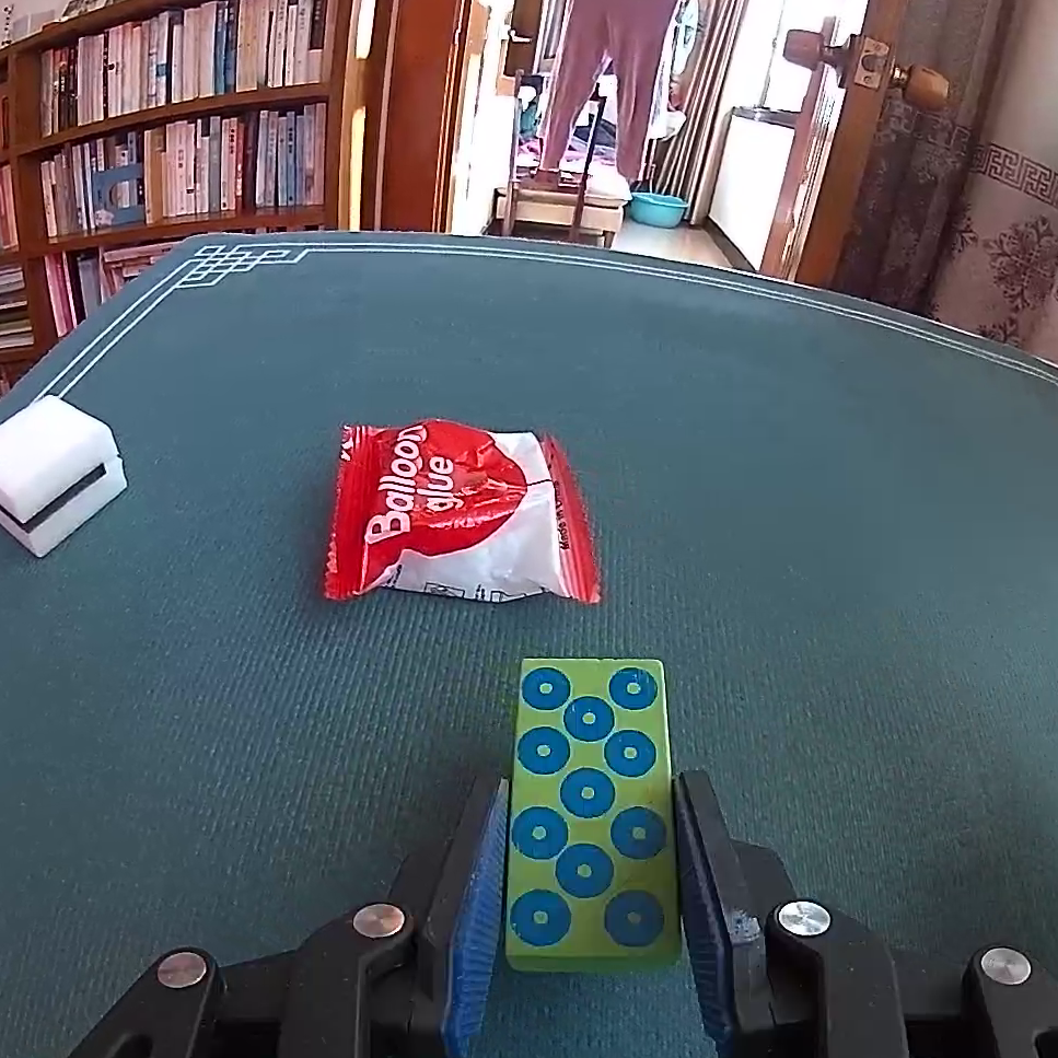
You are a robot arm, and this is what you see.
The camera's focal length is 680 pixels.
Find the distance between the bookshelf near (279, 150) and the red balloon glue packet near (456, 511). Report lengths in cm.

126.8 centimeters.

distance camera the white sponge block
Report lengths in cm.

15.7 centimeters.

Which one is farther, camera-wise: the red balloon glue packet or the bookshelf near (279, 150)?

The bookshelf.

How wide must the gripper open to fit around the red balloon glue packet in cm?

6.9 centimeters.

